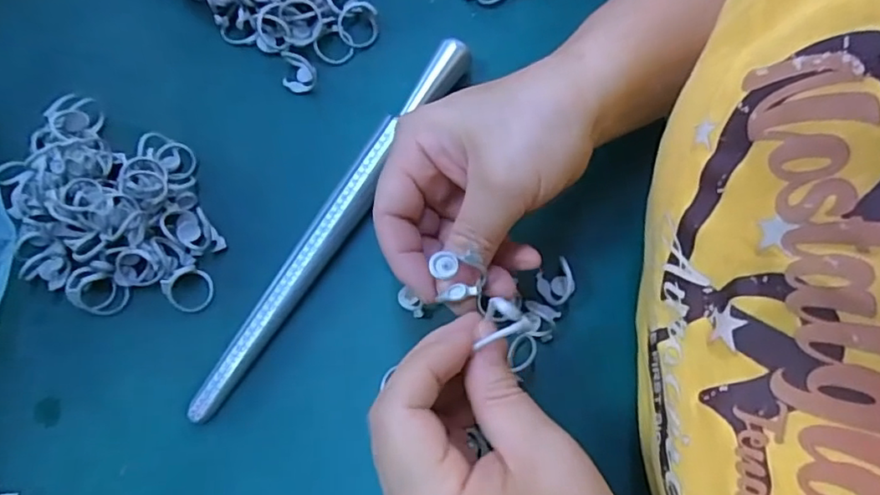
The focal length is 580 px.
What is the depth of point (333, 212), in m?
0.29
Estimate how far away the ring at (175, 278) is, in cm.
30.0
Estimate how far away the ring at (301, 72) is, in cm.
34.4
